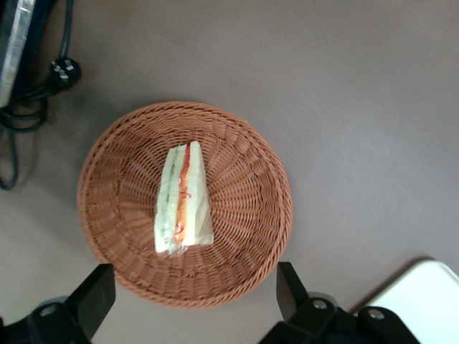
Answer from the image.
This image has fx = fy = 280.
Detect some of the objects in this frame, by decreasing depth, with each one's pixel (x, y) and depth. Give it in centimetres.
- white plastic object: [425, 297], 43.7 cm
- brown wicker basket: [249, 191], 40.9 cm
- wrapped sandwich: [183, 218], 31.7 cm

